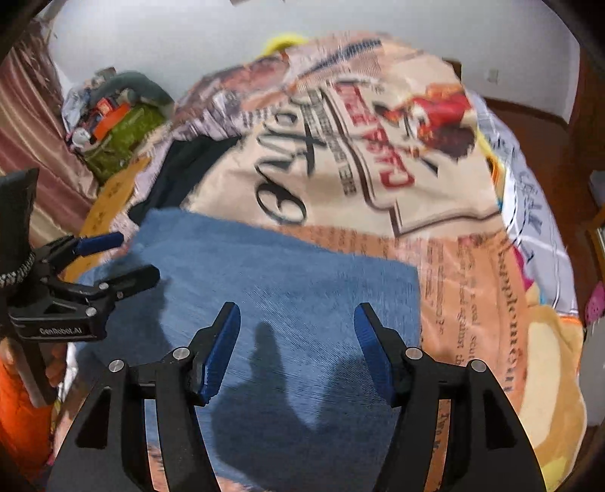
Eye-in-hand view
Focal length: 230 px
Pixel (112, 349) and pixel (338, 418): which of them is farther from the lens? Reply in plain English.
Of pixel (112, 349) and pixel (338, 418), the camera is farther from pixel (112, 349).
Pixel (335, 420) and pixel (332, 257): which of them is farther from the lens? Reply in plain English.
Of pixel (335, 420) and pixel (332, 257), the camera is farther from pixel (332, 257).
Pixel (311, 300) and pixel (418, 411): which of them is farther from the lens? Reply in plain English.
Of pixel (311, 300) and pixel (418, 411), the camera is farther from pixel (311, 300).
